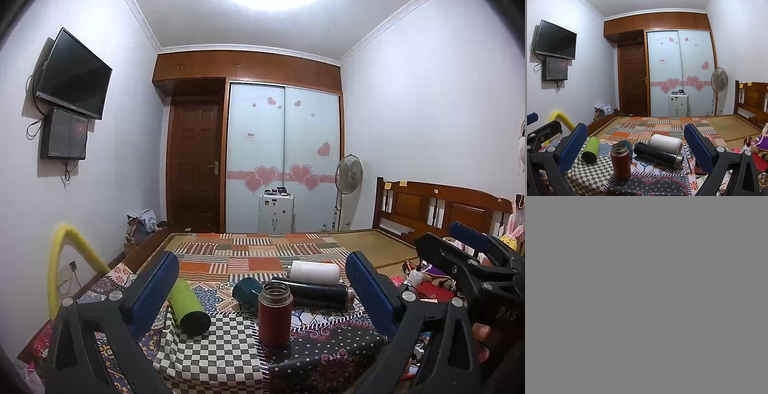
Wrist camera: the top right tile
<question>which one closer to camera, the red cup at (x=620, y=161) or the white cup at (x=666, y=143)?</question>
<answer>The red cup</answer>
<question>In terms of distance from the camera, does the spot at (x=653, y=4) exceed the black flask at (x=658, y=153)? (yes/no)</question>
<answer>Yes</answer>
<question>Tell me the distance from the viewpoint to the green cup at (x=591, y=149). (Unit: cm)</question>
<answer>39.5 cm</answer>
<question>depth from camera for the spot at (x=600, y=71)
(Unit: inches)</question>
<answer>91.0 in</answer>
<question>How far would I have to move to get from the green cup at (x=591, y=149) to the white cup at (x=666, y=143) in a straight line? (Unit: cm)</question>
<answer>31.1 cm</answer>
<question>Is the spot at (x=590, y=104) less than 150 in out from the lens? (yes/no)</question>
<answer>Yes</answer>
